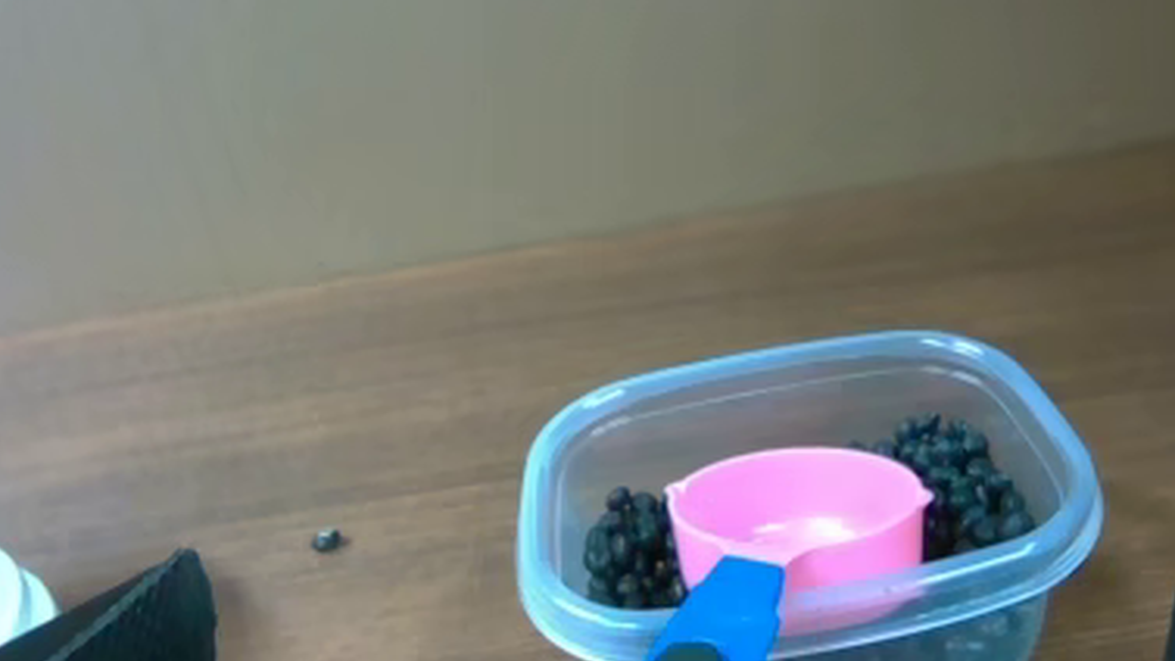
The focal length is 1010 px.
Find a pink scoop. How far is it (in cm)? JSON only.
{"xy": [796, 509], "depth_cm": 31.4}
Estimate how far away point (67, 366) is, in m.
0.565
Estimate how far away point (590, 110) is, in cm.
60.4
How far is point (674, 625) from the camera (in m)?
0.225
